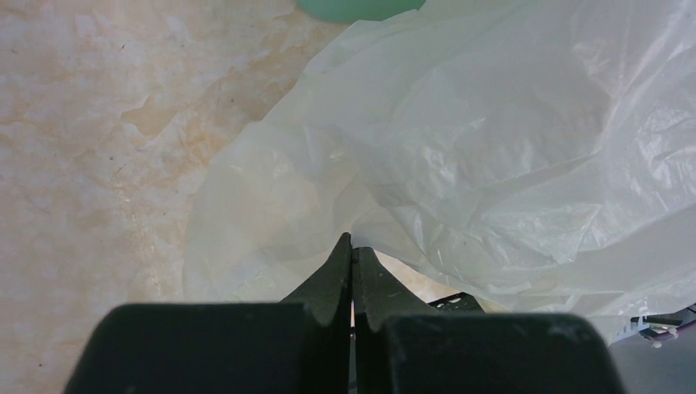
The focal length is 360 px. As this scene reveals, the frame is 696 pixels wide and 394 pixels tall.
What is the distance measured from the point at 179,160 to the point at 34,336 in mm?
196

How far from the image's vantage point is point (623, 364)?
18.29 inches

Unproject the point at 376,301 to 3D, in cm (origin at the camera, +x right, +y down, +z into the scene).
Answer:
(0.5, 2.3, 8.0)

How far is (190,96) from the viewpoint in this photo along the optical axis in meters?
0.299

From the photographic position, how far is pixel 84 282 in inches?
11.96

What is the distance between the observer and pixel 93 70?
279 millimetres

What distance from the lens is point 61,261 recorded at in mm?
297

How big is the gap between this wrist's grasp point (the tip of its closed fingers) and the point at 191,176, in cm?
21.7

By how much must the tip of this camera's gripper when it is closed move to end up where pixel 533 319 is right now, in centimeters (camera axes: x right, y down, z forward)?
(1.7, -0.8, -11.6)

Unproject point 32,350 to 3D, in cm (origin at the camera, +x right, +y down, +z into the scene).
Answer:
(-27.8, 13.2, 30.4)

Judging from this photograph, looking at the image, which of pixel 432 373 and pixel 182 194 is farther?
pixel 182 194

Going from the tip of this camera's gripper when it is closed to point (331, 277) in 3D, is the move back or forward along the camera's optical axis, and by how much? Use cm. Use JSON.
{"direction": "back", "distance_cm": 5.3}

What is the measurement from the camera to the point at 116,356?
31 millimetres

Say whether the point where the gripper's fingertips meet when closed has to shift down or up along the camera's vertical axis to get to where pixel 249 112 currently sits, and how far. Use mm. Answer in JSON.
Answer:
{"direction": "up", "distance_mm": 94}

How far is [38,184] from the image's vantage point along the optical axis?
28.4 centimetres

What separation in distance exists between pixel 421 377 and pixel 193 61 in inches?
12.84

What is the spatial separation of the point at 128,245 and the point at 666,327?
65.1 centimetres

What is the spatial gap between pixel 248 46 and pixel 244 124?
6.6cm

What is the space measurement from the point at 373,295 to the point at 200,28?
29.5cm

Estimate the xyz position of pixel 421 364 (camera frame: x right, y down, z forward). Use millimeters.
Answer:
(6, 14, 30)

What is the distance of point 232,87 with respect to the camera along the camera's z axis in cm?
30.5

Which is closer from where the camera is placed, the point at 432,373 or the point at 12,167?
the point at 432,373

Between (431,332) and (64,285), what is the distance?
37.6 centimetres

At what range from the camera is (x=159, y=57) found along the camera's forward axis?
11.35 inches

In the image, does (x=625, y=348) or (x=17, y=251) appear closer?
(x=17, y=251)

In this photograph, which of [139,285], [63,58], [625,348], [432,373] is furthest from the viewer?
[625,348]

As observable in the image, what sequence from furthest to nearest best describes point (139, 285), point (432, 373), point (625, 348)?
1. point (625, 348)
2. point (139, 285)
3. point (432, 373)
